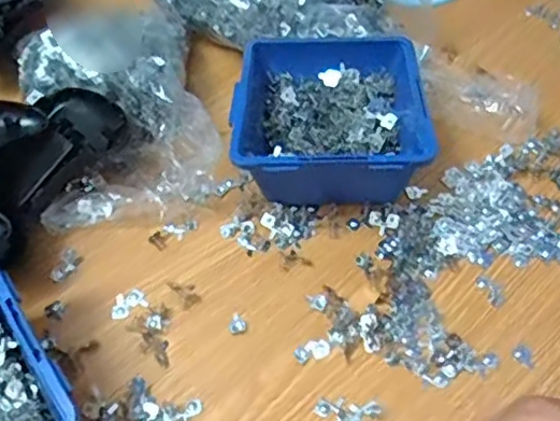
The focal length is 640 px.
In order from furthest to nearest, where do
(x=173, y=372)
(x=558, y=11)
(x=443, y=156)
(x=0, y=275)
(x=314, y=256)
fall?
(x=558, y=11)
(x=443, y=156)
(x=314, y=256)
(x=173, y=372)
(x=0, y=275)

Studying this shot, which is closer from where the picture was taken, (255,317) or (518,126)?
(255,317)

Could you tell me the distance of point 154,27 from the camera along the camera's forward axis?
470 millimetres

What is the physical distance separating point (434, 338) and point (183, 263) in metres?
0.16

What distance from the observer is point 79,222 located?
16.73 inches

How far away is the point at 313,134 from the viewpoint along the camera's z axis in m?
0.45

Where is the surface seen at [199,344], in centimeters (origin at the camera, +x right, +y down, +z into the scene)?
(-4.6, 7.7, 37.6)

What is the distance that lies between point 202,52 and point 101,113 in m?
0.13

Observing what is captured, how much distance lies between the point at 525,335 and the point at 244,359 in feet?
0.53

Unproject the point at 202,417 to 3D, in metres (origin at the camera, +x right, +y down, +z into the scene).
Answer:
(-0.041, 0.110, 0.351)

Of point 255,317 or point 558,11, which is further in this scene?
point 558,11

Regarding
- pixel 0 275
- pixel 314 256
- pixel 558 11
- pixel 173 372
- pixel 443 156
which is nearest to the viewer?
pixel 0 275

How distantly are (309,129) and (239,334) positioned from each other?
0.505 feet

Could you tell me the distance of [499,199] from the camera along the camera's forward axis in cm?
42.0

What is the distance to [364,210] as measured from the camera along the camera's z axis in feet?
1.38

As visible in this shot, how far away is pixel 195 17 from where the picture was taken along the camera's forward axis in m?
0.50

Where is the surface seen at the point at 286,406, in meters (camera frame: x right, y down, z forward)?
(0.004, 0.106, 0.352)

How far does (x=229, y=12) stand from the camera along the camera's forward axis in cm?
47.5

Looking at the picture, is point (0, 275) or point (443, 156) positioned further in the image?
point (443, 156)

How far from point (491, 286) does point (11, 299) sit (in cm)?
26.8

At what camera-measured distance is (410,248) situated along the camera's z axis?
40.1 centimetres

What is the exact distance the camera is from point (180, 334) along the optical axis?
0.38 metres

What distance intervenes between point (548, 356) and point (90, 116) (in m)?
0.32
